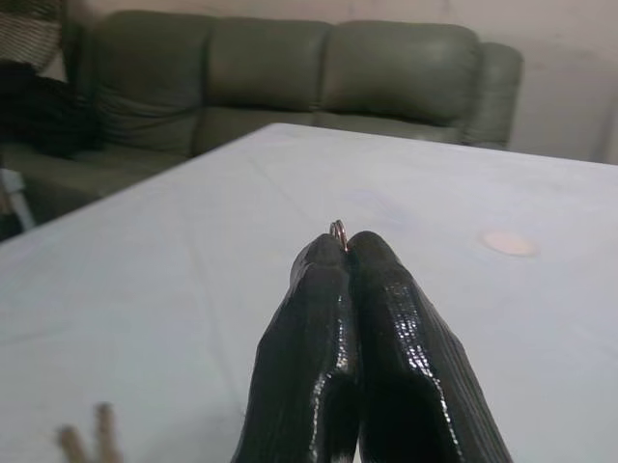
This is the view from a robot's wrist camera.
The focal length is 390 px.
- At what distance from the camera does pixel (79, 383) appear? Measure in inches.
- ~7.4 inches
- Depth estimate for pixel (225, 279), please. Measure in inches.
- ~10.7 inches
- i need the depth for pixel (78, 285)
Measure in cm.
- ~25.6 centimeters
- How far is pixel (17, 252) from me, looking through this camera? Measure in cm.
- ~28.5 centimeters
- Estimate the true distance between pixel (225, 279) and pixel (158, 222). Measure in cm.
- ~10.9 centimeters
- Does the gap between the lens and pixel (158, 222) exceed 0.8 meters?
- nope
